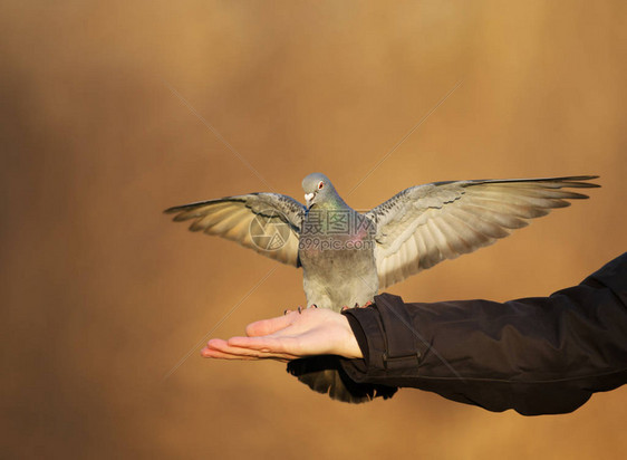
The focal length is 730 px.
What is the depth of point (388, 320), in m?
0.632
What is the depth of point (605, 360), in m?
0.618
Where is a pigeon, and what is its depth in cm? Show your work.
Location: (376, 237)
Edge pixels: (175, 220), (587, 197)
Apparent size = sqrt((587 - 175)^2 + (220 - 197)^2) = 413 px
Real size ≈ 53.0 cm
Depth = focal length * real size / apparent size = 730 * 53.0 / 413 = 93.7 cm
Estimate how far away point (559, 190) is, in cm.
85.1
